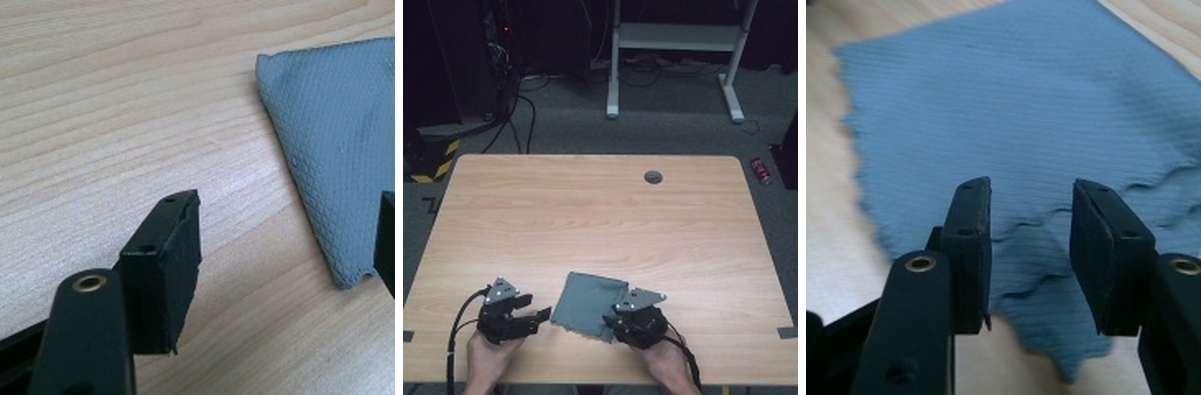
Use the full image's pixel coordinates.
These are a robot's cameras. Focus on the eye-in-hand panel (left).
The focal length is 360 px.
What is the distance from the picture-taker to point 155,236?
76 millimetres

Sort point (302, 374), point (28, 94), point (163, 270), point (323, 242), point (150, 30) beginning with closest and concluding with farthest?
point (163, 270)
point (302, 374)
point (323, 242)
point (28, 94)
point (150, 30)

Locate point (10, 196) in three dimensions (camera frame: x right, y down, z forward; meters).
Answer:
(-0.064, 0.000, 0.136)

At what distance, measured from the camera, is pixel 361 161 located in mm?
155

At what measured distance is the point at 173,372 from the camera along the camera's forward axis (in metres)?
0.110

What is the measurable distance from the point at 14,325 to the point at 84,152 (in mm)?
65

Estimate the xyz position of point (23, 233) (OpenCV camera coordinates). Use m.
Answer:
(-0.057, 0.012, 0.129)

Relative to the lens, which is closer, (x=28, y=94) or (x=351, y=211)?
(x=351, y=211)

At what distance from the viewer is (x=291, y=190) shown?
148 millimetres

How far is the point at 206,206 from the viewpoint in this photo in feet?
0.461

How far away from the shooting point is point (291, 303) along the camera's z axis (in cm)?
12.3

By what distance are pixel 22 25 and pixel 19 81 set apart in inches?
1.47

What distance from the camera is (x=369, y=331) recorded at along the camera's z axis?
120 millimetres

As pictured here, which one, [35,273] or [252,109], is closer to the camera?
[35,273]

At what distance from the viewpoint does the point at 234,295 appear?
4.86 inches

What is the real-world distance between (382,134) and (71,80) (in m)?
0.147

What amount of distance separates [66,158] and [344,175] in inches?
4.48
